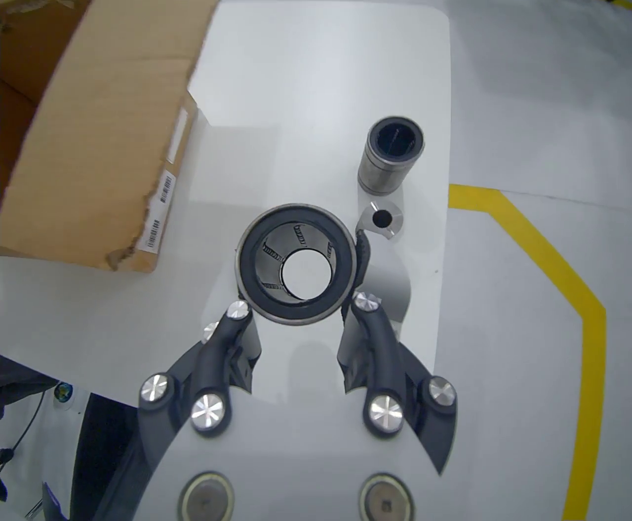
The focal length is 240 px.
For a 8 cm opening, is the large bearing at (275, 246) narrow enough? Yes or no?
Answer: yes
